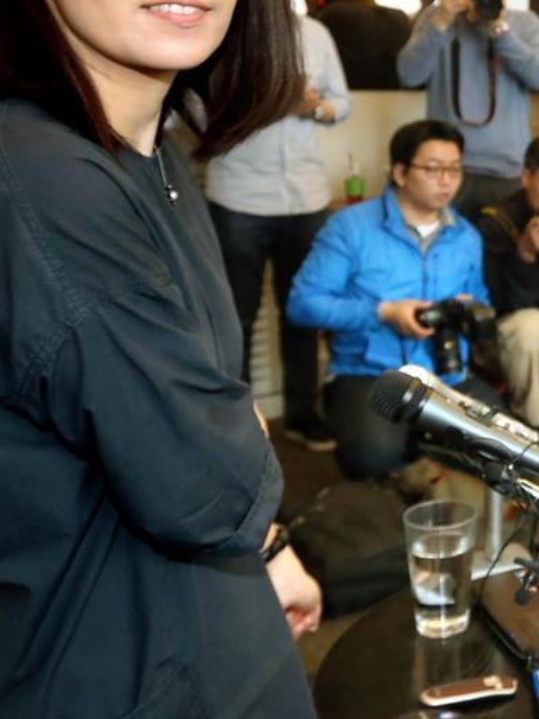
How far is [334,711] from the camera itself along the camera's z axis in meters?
1.17

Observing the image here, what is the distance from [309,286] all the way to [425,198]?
368 mm

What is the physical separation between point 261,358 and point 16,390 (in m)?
3.01

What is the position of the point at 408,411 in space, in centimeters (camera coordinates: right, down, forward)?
(12, 4, 92)

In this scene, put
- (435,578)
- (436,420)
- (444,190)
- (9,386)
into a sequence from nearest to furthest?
(9,386) < (436,420) < (435,578) < (444,190)

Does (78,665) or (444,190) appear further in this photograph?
(444,190)

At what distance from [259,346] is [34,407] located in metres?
2.98

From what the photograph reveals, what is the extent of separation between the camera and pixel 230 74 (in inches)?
40.1

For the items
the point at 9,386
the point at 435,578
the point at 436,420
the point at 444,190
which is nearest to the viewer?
the point at 9,386

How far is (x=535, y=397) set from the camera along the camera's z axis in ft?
9.68

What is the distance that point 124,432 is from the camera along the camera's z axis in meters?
0.72

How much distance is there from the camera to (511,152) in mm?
3418

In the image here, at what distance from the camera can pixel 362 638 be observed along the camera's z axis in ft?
4.28

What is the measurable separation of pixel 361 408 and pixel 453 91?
4.12 feet

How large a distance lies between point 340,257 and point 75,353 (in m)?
2.06

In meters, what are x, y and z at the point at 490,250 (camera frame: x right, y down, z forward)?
(0.65, -0.32, 3.09)

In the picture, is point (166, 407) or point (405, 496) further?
point (405, 496)

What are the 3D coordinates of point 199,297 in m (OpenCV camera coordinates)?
(-0.06, -0.05, 0.87)

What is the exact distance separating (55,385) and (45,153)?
0.15m

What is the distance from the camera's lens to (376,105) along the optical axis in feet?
12.6

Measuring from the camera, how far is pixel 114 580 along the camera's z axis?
789 mm

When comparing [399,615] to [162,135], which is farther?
[399,615]

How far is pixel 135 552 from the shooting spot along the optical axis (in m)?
0.80
